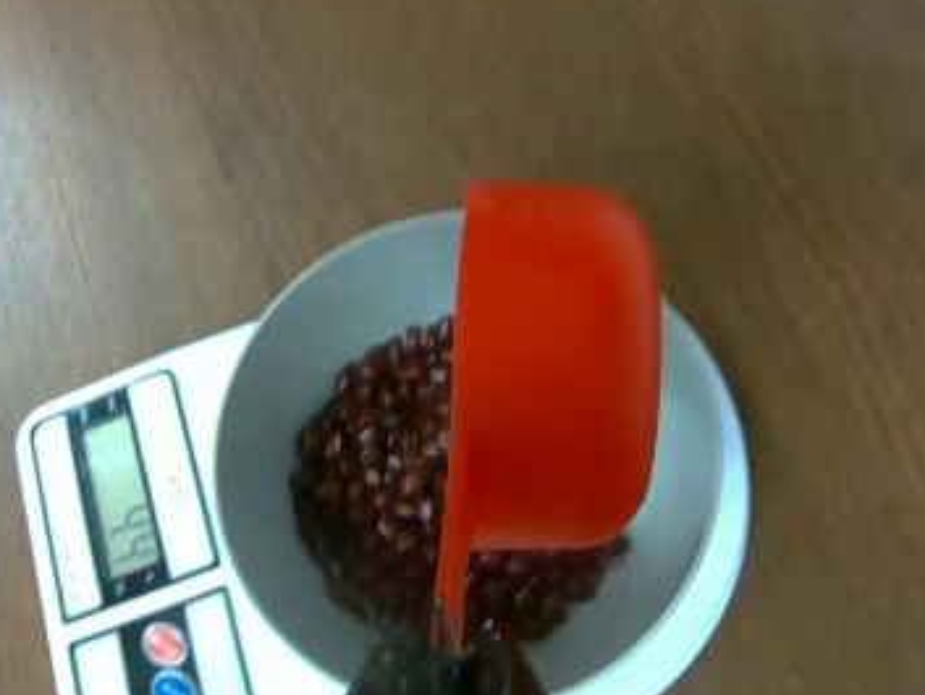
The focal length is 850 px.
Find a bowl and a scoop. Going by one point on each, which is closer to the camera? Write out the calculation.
Bowl: pixel (378, 287), depth ≈ 22.8 cm
Scoop: pixel (559, 287), depth ≈ 10.6 cm
Depths: 10.6 < 22.8
Closer: scoop
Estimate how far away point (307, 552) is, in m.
0.222
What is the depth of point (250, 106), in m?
0.336
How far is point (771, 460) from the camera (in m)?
0.277
